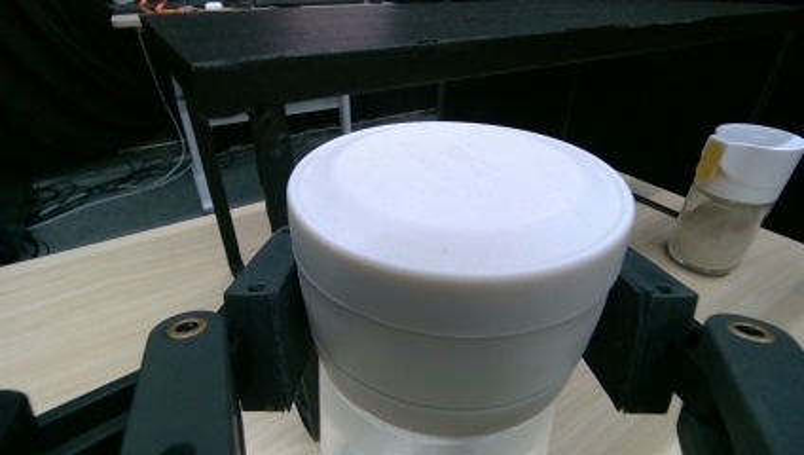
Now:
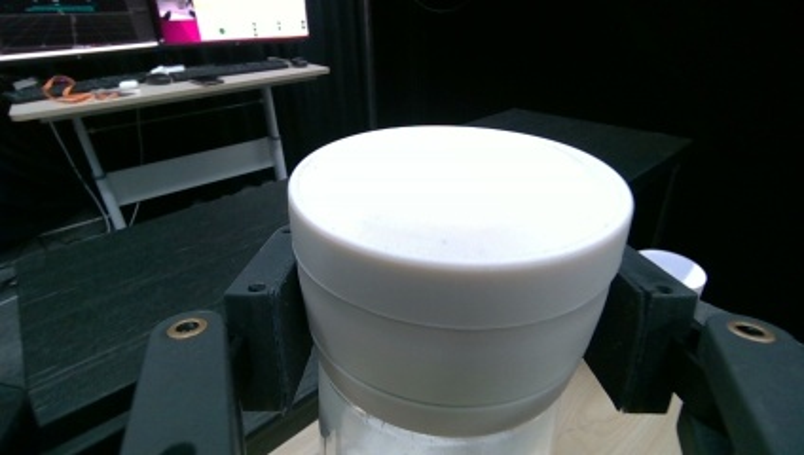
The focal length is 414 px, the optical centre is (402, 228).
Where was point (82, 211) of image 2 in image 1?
[162, 131]
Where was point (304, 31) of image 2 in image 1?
out of view
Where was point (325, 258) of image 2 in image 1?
on the gripper
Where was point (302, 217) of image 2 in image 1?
on the gripper
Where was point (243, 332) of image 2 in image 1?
on the gripper
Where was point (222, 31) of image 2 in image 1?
out of view
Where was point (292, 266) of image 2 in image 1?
on the gripper
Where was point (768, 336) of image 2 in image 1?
on the gripper
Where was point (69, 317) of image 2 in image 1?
[162, 23]
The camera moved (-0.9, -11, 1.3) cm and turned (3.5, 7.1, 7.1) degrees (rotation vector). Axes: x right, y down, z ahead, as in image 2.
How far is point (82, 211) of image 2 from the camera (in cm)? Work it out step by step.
Same point in image 1: (162, 131)
Lens distortion: small
Without the rotation = (162, 131) rotated by (-3.5, -7.1, -7.1) degrees = (81, 186)
Shift in y = 186 - 211 = -25 px
Pixels from centre = 186 - 228 = -42 px
Depth = (focal length · move down - pixels from centre · move ahead) / shift = (414 · (-11) - (-42) · 1.3) / (-25) = (-4554 - (-54.6)) / (-25) = -4499.4 / (-25) = 180.0 cm
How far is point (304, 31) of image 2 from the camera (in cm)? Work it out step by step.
Same point in image 1: out of view, so can't triangulate
Depth by eye ≈ 161.7 cm
